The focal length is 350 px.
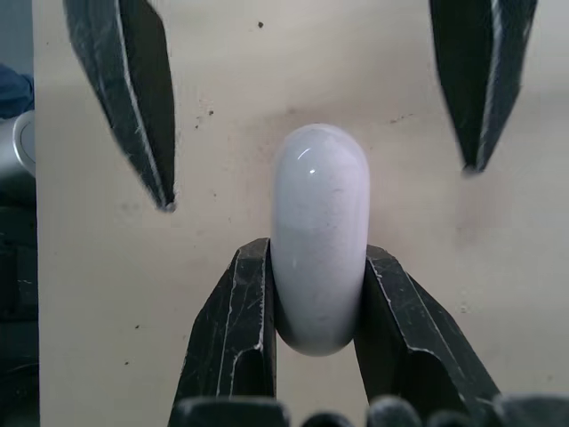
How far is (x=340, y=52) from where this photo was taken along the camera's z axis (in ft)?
0.527

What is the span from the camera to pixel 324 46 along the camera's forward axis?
16.3 centimetres

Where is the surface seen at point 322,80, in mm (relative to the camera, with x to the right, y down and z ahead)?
(16, -61, 159)

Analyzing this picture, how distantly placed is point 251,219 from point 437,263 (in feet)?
0.247

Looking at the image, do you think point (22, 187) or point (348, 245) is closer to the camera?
point (348, 245)

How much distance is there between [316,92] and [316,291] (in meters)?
0.113

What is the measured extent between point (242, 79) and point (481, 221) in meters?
0.121

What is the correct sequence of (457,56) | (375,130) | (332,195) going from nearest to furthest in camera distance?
(332,195) < (457,56) < (375,130)

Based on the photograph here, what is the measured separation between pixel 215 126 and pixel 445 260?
113 millimetres

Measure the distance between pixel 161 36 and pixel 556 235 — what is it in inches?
5.86

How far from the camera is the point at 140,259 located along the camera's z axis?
144 millimetres

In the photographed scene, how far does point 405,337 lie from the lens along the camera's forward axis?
59 millimetres

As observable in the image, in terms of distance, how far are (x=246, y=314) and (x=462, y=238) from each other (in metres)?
0.103

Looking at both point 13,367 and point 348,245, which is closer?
point 348,245

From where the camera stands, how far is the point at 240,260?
0.077 m

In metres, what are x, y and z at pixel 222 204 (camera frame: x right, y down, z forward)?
(-0.027, -0.005, 0.148)

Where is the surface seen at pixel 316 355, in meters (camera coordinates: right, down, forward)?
(0.007, 0.030, 0.075)

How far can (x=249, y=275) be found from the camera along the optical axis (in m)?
0.072

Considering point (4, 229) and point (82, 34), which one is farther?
point (4, 229)

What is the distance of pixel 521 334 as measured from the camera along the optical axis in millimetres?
123

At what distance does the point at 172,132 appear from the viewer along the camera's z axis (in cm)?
8.5

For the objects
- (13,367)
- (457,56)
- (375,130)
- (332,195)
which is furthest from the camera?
(13,367)

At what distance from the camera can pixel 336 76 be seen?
0.158 meters
